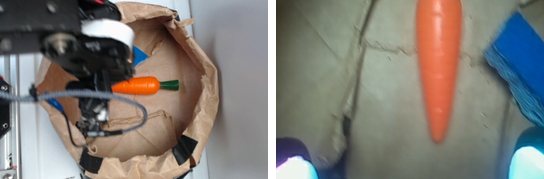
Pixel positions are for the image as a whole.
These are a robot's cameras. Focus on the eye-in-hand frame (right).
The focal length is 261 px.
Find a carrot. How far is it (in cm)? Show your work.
Pixel: (438, 50)
Edge pixels: (416, 40), (460, 40)
Span in pixels = 460 - 416 = 44 px
Real span ≈ 2.8 cm
Distance from the camera = focal length * real span / span in pixels = 261 * 2.8 / 44 = 16.6 cm
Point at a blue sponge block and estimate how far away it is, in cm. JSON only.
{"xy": [535, 70], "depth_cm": 14.7}
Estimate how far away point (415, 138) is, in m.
0.172
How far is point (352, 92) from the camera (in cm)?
17.6
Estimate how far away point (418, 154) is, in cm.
17.1
